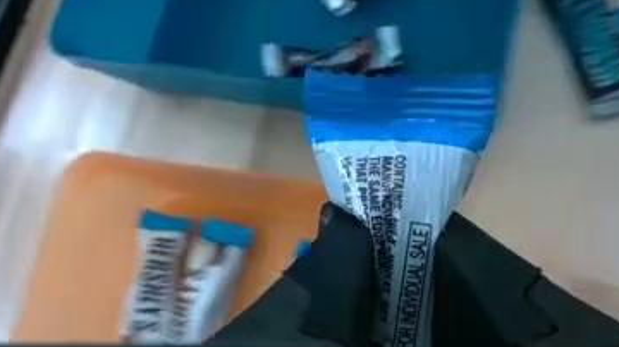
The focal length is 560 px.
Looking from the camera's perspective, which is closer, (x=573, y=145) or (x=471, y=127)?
(x=471, y=127)

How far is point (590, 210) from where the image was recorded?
0.25 meters

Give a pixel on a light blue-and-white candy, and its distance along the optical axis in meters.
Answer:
[394, 167], 0.093 meters

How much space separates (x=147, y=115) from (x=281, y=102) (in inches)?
4.20

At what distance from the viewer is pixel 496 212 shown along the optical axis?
10.48 inches

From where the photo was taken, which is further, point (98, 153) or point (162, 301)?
point (162, 301)

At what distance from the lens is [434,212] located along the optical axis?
9.1 cm

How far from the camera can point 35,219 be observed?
378 mm

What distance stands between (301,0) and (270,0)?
0.072 ft

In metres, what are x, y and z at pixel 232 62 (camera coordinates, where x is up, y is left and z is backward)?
(0.070, 0.047, -0.348)

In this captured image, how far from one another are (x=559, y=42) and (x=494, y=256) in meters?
0.23

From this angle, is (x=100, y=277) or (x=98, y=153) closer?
(x=98, y=153)

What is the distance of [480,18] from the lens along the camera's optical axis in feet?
0.96

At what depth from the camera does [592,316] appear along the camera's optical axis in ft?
0.21

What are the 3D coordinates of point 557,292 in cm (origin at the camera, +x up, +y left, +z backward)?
(-1.5, -3.1, -6.9)

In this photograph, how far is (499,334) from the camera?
2.51 inches

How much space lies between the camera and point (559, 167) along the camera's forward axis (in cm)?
25.9

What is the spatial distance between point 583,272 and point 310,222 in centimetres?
13.4
